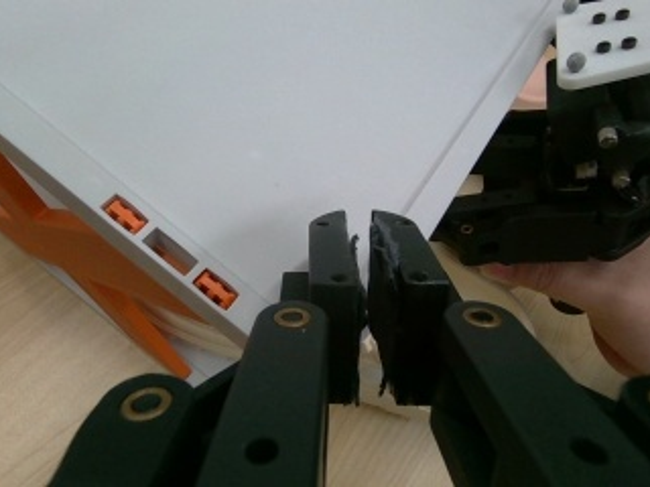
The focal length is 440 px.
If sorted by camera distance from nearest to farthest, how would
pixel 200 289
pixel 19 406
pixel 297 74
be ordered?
pixel 200 289 → pixel 297 74 → pixel 19 406

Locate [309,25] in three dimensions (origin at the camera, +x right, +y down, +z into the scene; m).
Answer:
(-0.005, -0.068, 0.136)

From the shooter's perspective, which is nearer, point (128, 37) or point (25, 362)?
point (128, 37)

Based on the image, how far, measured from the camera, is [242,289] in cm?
8.8

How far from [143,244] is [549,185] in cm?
16.3

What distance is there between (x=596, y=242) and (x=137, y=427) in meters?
0.185

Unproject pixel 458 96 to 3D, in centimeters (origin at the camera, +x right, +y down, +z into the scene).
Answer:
(4.3, -4.8, 14.3)

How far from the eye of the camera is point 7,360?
22.3 cm

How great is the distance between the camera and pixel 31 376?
0.224 metres

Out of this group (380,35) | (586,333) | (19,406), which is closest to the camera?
(380,35)

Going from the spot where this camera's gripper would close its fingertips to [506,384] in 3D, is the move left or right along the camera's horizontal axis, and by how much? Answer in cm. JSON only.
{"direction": "right", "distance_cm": 1.7}

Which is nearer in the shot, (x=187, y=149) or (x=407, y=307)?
(x=407, y=307)

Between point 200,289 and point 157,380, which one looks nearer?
point 157,380

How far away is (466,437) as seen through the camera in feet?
0.238

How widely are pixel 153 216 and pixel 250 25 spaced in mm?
63

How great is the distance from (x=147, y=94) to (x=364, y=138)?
5.5cm

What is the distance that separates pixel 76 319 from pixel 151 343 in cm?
5.9

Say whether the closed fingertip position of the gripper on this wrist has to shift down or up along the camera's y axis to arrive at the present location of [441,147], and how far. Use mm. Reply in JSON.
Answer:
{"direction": "up", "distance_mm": 30}

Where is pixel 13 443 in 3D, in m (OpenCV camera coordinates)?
(-0.153, 0.098, 0.211)

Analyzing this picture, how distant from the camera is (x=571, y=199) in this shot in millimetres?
182

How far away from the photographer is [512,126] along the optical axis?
21.5 cm

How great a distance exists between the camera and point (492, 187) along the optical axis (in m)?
0.223

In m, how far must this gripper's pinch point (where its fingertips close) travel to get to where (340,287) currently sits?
0.036

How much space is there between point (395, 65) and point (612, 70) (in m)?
0.071

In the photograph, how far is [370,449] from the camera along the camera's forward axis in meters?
0.267

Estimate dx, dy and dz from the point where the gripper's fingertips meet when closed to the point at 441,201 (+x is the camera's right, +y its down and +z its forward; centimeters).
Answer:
(2.3, -1.3, 0.3)

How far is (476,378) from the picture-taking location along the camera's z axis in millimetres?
62
